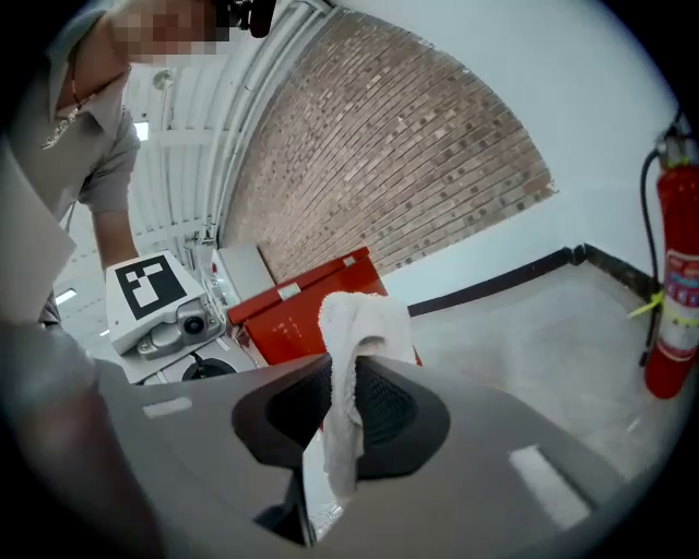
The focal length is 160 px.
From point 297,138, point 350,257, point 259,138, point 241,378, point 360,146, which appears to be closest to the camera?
point 241,378

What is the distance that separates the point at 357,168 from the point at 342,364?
3.998 ft

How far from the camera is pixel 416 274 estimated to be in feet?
3.413

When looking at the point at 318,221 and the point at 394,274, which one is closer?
the point at 394,274

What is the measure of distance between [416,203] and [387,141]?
0.437m

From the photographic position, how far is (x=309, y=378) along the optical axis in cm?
7.9

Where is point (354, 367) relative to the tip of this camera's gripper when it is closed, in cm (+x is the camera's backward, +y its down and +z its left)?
(0.9, 0.6, -1.1)

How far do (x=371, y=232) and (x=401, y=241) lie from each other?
223 mm

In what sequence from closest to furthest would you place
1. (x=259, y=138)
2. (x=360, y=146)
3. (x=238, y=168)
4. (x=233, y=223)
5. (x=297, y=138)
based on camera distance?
(x=360, y=146), (x=297, y=138), (x=259, y=138), (x=238, y=168), (x=233, y=223)

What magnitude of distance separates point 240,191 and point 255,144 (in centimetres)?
74.8

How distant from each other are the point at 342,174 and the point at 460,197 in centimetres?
80.5

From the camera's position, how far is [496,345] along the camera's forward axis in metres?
0.470

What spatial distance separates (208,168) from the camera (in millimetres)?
1553

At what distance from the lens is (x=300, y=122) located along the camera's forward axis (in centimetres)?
111.0

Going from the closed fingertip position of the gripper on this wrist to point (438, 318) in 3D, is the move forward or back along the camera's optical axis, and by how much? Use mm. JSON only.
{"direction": "forward", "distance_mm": 802}

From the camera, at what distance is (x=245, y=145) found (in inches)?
63.11

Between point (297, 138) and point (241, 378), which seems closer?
point (241, 378)

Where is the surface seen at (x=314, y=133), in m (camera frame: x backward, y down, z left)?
(-1.092, -1.144, 0.273)

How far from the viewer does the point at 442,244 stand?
2.950 feet

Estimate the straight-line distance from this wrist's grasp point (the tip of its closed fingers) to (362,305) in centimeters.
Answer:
3.7

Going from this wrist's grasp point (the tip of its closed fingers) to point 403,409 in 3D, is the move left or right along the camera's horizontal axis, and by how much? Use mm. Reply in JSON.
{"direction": "right", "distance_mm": 31}

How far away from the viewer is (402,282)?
1118 millimetres

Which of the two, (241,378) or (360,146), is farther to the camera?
(360,146)

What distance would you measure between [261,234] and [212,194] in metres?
1.223

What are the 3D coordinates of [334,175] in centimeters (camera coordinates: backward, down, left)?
(-114.3, -75.3, 9.8)

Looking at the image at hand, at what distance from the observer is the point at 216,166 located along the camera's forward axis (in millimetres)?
1638

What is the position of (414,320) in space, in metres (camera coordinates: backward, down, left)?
(-1.060, 0.311, -0.453)
